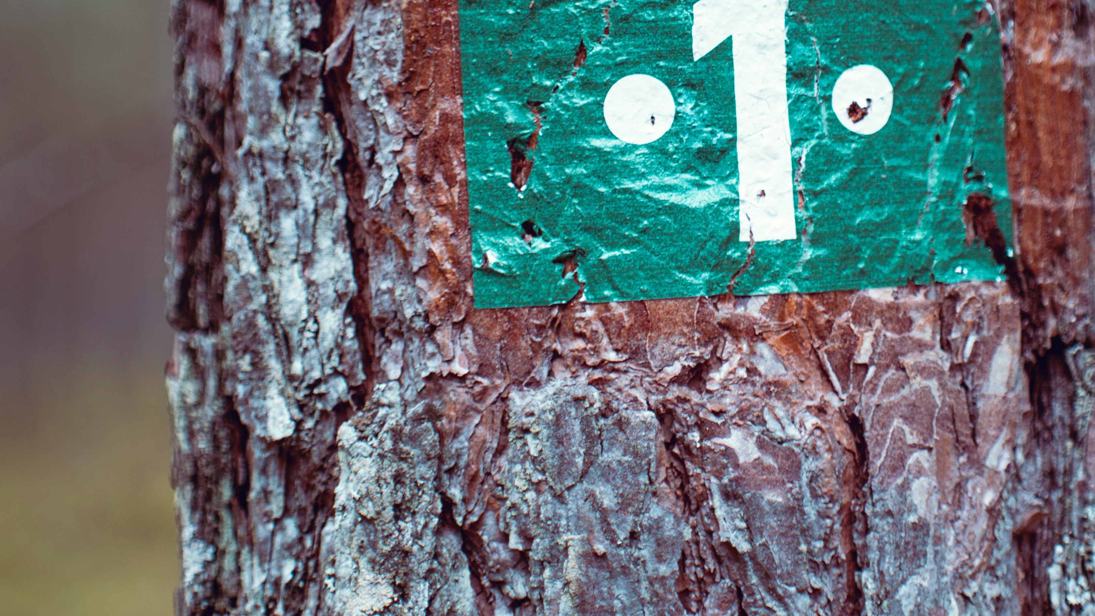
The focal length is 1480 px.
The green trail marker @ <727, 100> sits 39.3 cm from the camera.
